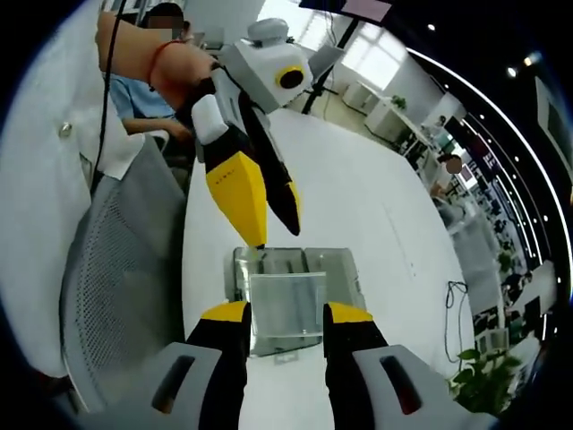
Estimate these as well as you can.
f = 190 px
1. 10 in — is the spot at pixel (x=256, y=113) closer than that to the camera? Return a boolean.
true
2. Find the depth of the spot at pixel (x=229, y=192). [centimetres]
around 8.7 cm
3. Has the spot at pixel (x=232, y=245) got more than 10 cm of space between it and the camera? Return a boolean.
true
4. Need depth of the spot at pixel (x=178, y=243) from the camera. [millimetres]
around 297 mm
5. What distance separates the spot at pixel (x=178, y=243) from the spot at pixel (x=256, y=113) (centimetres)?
around 25.9 cm
